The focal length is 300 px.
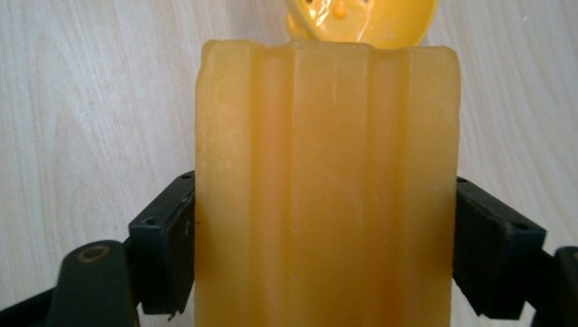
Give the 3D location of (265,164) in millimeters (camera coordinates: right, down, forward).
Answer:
(-6, 0, 73)

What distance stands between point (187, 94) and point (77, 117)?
0.058 m

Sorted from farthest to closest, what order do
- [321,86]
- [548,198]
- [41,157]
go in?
[548,198] → [41,157] → [321,86]

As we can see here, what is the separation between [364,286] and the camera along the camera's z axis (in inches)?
2.96

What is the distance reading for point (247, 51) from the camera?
73 mm

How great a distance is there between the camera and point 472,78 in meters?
0.198

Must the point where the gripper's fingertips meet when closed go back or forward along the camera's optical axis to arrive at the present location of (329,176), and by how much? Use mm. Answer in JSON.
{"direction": "back", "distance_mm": 39}

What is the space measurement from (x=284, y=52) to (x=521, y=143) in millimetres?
208

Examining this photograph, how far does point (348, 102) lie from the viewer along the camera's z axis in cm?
7.2

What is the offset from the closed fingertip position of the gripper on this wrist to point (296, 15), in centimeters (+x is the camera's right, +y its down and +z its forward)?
(-0.4, -9.1, 5.1)

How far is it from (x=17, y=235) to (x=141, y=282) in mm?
131

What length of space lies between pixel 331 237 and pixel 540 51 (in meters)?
0.237

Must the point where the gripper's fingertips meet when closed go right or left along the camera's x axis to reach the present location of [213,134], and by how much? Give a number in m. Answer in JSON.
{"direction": "left", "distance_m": 0.028}

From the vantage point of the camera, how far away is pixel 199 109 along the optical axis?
2.92 inches

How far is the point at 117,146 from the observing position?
158mm

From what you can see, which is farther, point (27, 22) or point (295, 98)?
point (27, 22)

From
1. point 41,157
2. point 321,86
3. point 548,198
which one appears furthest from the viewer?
point 548,198

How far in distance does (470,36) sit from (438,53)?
16.4 centimetres

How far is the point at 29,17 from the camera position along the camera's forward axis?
0.154 meters

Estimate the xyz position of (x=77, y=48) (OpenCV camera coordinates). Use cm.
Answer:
(-11.3, -6.2, 15.7)

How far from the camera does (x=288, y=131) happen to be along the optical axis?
0.237 ft

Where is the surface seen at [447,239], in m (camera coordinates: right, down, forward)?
(0.041, 0.019, 0.076)

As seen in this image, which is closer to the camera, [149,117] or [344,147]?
[344,147]

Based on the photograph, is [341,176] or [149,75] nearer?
[341,176]

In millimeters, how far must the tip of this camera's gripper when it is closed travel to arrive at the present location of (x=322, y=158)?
41

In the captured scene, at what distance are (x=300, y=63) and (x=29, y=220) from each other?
16.5 centimetres

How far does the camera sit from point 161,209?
0.071 metres
